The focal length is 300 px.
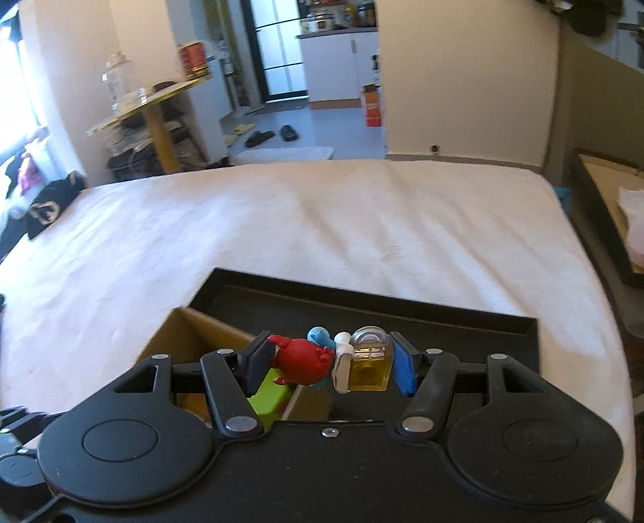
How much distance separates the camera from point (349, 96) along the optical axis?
2398mm

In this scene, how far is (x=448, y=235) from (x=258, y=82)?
3.259 meters

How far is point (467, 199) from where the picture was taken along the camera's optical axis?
49.0 centimetres

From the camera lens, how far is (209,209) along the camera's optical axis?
1.927ft

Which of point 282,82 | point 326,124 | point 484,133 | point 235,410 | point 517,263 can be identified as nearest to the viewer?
point 235,410

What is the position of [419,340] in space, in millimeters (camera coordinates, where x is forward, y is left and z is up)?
(309, -96, -81)

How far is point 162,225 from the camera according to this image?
0.580m

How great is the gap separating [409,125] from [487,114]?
1.380 feet

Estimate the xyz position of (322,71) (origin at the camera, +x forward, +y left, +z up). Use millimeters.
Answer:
(2259, 73, 1723)

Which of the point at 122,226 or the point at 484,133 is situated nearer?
the point at 122,226

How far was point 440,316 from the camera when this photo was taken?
12.13 inches

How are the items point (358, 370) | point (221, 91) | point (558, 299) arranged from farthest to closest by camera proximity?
point (221, 91) → point (558, 299) → point (358, 370)

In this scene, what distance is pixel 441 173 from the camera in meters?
0.561

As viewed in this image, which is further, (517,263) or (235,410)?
(517,263)

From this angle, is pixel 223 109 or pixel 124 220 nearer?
pixel 124 220

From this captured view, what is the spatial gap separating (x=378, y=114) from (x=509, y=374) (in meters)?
2.182

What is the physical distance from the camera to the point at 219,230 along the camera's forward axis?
0.525 meters

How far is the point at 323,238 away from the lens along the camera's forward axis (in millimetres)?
470

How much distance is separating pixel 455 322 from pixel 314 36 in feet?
8.758

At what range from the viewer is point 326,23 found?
77.00 inches

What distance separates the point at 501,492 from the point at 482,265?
1.292 ft

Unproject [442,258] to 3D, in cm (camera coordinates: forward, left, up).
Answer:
(40.3, -15.6, 1.0)

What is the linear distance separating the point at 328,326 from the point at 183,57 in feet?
3.616
